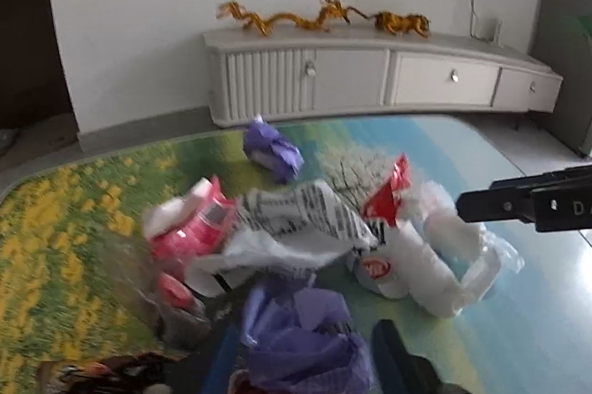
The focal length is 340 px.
Determine the physical width of the purple plastic bag at [265, 146]. Answer: Looks like 1.2 in.
